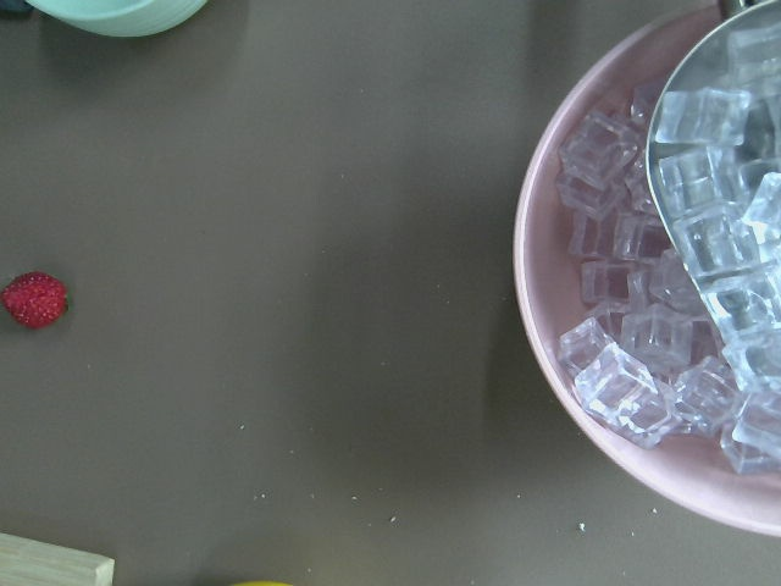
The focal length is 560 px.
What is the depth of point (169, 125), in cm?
34.0
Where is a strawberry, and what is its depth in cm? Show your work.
Position in the image: (33, 298)
Edges: (15, 278), (57, 319)
Size in pixels = sqrt((57 - 15)^2 + (319 - 278)^2) = 59 px
True size ≈ 3.2 cm
Depth = focal length * true size / size in pixels = 560 * 3.2 / 59 = 30.4 cm
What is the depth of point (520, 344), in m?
0.305
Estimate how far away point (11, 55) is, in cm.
35.7
